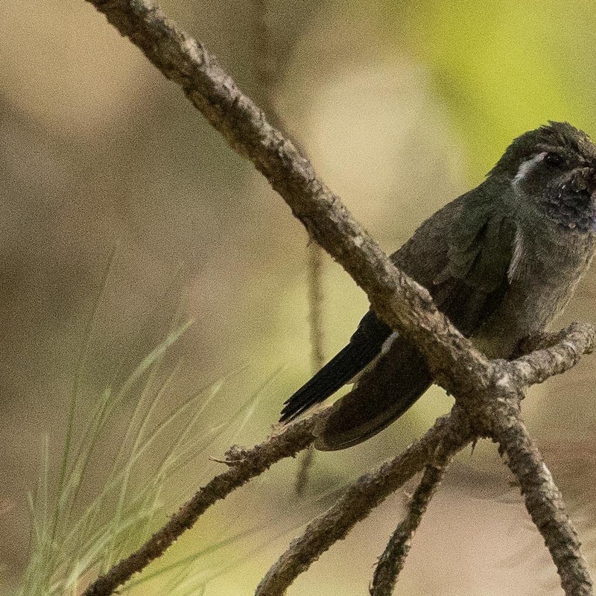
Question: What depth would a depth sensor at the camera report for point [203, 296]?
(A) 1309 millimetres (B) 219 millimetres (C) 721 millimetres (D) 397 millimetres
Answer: D

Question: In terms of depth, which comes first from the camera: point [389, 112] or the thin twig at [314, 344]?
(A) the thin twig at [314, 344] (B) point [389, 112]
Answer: A

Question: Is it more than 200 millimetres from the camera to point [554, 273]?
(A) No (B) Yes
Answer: B

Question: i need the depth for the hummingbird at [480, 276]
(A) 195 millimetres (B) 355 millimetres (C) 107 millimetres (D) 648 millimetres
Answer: B

